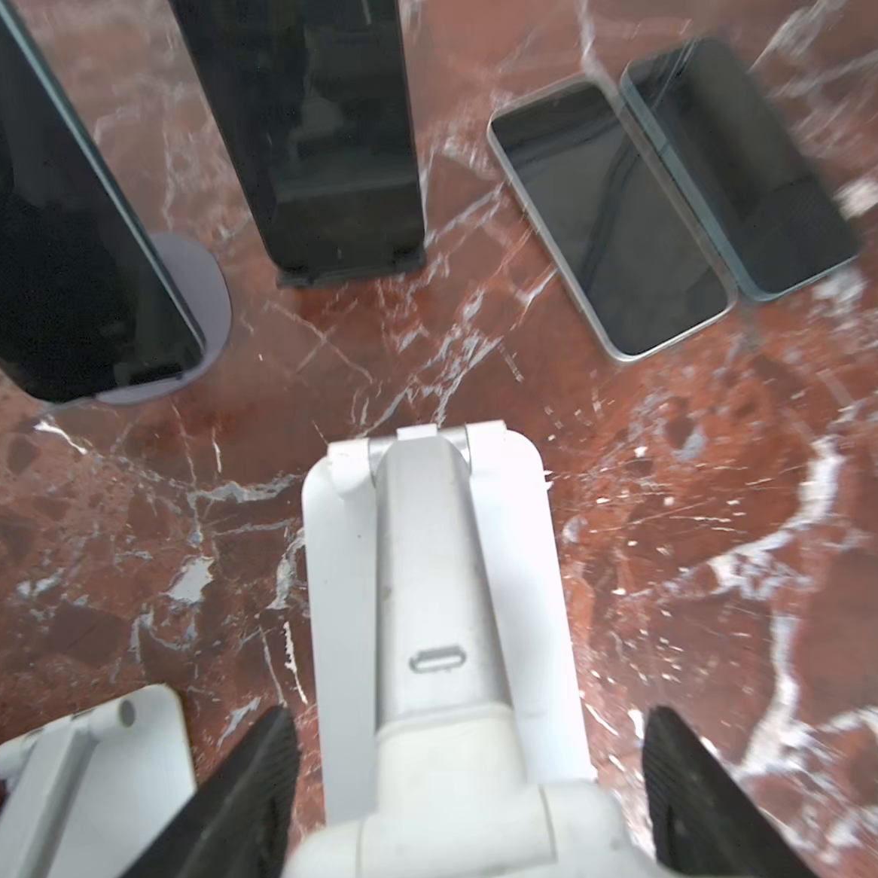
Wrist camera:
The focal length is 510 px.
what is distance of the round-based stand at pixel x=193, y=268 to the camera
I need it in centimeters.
The round-based stand at pixel x=193, y=268 is at a depth of 25.4cm.

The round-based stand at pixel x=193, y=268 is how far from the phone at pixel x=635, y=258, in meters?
Straight-line distance, the phone at pixel x=635, y=258 to the round-based stand at pixel x=193, y=268: 0.222m.

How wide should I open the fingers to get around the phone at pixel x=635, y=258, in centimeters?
The phone at pixel x=635, y=258 has a width of 7.1cm.

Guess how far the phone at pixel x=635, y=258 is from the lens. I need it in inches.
Measured from the camera, the phone at pixel x=635, y=258 is 10.1in away.

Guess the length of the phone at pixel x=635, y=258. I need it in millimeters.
The actual length of the phone at pixel x=635, y=258 is close to 151mm.

